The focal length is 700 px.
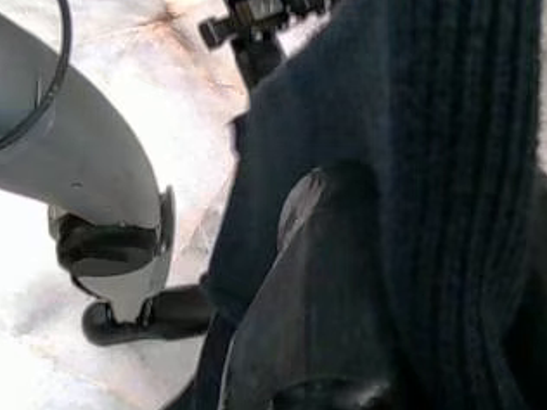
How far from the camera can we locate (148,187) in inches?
20.78

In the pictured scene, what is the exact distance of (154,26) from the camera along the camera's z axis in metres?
1.100

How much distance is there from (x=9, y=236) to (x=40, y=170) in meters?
0.576

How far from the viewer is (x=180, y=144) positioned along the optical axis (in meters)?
1.019

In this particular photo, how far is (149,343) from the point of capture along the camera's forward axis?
90.7cm

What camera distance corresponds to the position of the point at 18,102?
0.391 m

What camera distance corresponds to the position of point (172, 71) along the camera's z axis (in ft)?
3.503

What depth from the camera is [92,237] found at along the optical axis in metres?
0.532

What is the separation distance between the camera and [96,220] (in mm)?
524

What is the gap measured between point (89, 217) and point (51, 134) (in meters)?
0.111

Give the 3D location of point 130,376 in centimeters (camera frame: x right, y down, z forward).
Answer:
(-17.7, 21.5, 88.9)

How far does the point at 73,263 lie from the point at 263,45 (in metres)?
0.300

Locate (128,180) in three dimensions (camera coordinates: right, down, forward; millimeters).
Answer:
(-99, -16, 501)

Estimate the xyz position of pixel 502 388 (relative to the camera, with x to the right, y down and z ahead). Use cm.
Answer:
(2.0, 1.6, 6.0)

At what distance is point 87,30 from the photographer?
1093 millimetres
